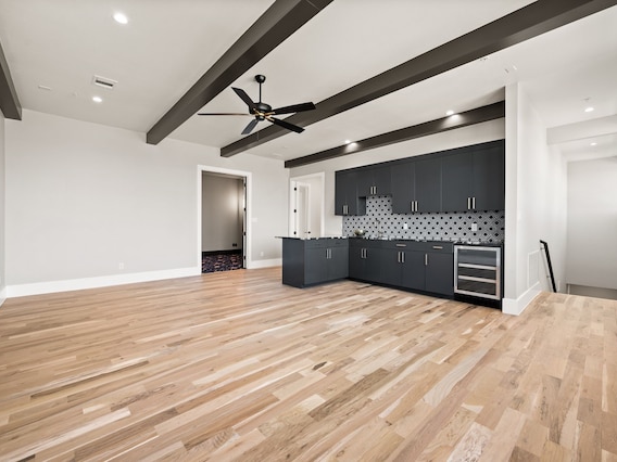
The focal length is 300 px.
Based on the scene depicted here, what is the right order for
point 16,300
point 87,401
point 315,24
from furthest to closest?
1. point 16,300
2. point 315,24
3. point 87,401

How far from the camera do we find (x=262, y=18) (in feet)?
8.52

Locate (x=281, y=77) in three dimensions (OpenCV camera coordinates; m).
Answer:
(-0.33, -1.89, 3.65)

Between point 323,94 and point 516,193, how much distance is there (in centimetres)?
286

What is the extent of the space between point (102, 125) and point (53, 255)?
247cm

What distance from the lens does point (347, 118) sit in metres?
5.05

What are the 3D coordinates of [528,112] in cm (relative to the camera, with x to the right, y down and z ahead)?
(305, -166, 420)

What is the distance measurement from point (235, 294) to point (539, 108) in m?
5.45

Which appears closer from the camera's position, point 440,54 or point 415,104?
point 440,54

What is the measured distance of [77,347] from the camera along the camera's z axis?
2.74m

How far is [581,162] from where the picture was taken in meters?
8.09

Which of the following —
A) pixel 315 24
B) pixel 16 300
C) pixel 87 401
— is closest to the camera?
pixel 87 401

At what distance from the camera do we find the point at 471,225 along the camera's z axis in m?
5.03

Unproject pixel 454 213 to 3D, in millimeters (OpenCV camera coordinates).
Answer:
(2547, -315, 5252)

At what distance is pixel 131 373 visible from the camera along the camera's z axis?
2270 mm

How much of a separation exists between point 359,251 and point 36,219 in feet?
18.4

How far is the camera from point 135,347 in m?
2.75

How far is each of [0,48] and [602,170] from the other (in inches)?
458

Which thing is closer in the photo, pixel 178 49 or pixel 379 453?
pixel 379 453

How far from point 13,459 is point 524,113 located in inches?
224

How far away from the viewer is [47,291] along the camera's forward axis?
15.8ft

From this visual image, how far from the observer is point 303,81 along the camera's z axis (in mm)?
3761

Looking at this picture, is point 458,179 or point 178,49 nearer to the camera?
point 178,49
